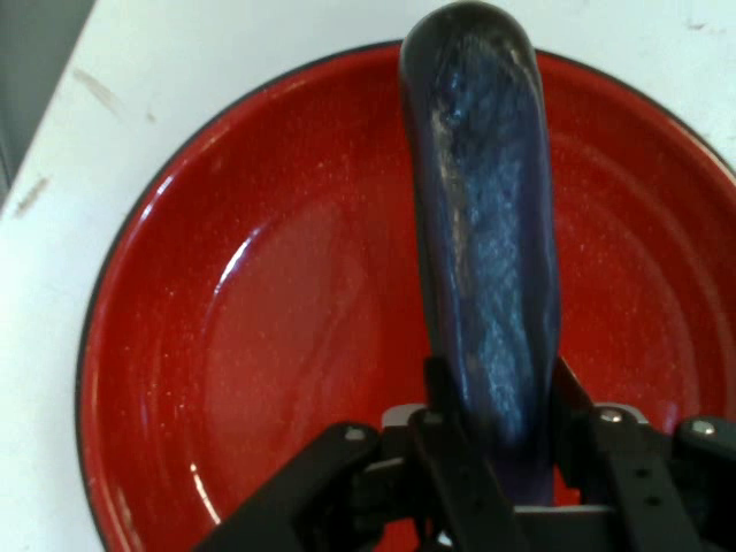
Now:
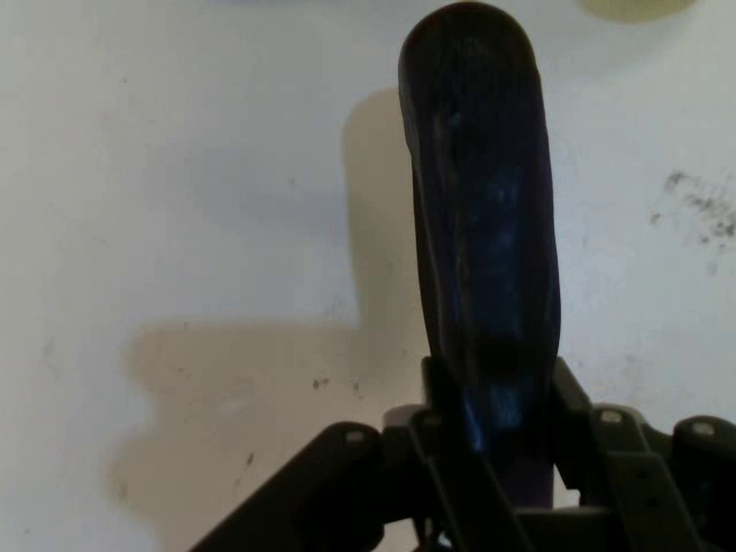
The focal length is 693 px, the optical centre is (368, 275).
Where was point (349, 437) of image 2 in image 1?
on the gripper
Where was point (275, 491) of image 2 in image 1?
on the gripper
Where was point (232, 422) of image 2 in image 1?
out of view
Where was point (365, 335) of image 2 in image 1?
out of view
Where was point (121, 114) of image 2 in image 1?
out of view
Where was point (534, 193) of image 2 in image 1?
moved
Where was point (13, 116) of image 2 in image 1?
out of view
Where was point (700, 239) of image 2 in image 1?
out of view
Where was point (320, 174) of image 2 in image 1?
out of view
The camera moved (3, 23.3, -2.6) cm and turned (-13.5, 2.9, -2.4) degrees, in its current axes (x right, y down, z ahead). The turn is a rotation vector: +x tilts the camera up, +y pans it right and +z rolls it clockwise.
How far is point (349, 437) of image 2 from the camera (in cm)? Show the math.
Match in image 1: it moves with the camera, so can't triangulate
Estimated depth ≈ 13.4 cm
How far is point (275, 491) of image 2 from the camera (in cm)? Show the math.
Match in image 1: it moves with the camera, so can't triangulate
Estimated depth ≈ 11.5 cm
